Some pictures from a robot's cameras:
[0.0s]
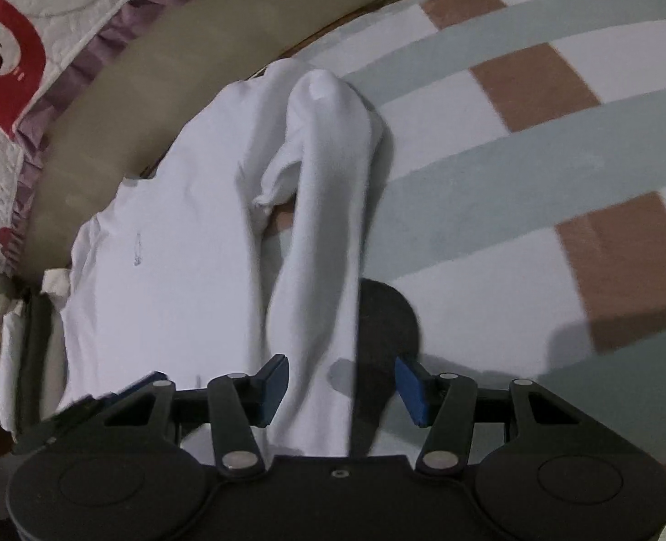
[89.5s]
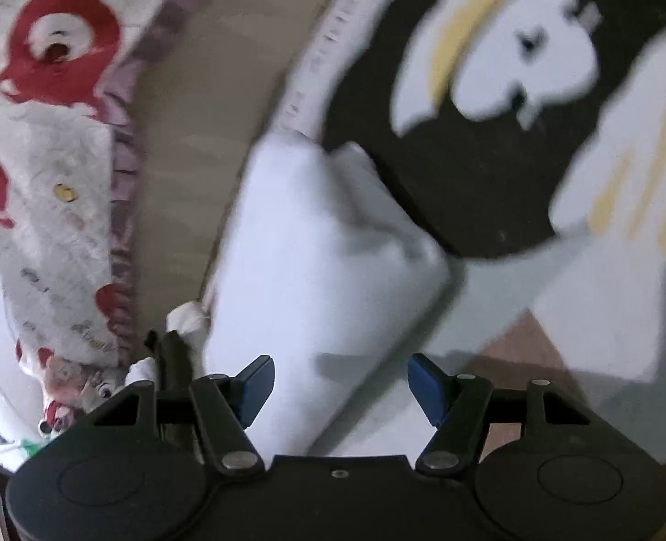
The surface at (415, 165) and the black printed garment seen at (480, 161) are 1.9 in apart.
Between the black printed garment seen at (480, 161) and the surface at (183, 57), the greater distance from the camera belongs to the surface at (183, 57).
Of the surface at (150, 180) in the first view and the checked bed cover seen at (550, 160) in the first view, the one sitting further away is the surface at (150, 180) in the first view.
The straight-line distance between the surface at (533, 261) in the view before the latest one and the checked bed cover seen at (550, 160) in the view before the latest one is 2.3 in.
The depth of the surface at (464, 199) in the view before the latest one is 6.7 in.
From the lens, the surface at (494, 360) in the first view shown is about 5.5 in away.
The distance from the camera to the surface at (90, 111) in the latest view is 12.7 in.
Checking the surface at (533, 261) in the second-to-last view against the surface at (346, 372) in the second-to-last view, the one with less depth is the surface at (533, 261) in the second-to-last view.
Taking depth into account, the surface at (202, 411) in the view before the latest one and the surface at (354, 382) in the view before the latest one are 4.2 in apart.
